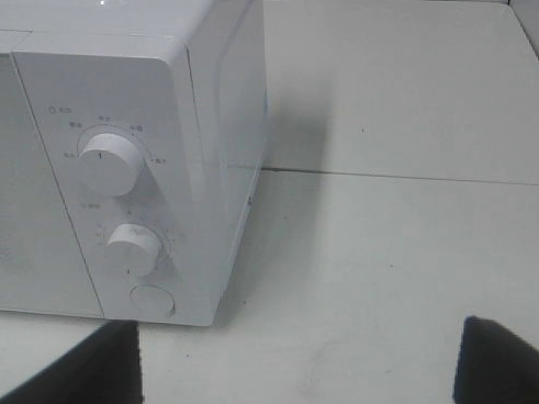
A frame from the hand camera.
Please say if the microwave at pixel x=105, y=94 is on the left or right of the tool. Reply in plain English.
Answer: The side of the gripper that the microwave at pixel x=105, y=94 is on is the left.
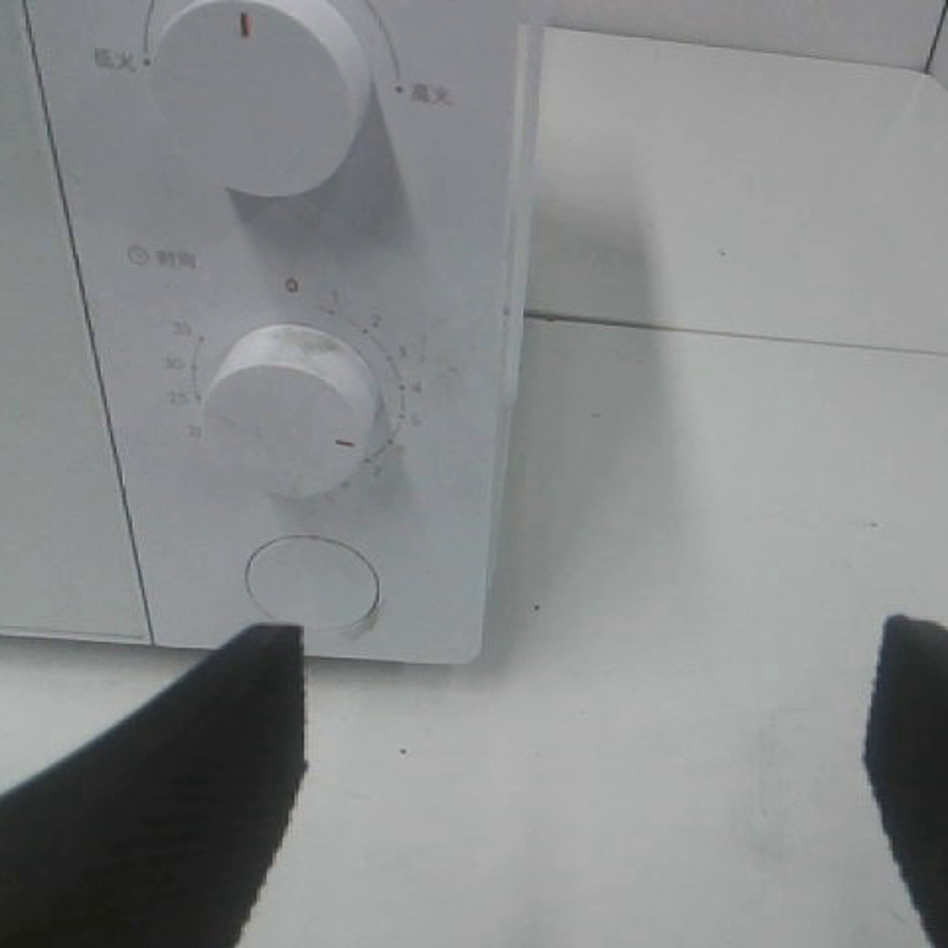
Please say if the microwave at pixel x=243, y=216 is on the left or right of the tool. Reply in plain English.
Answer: The side of the gripper that the microwave at pixel x=243, y=216 is on is the left.
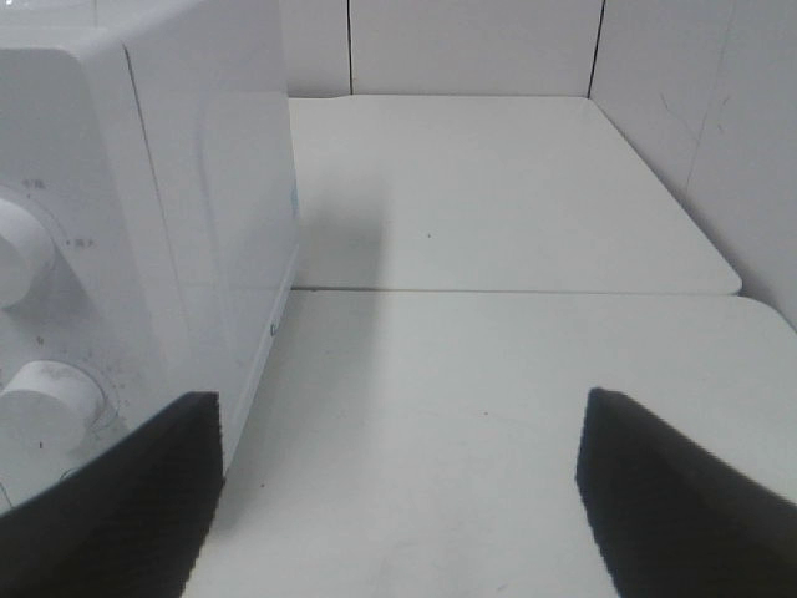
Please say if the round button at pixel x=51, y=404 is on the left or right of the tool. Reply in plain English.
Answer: The side of the gripper that the round button at pixel x=51, y=404 is on is the left.
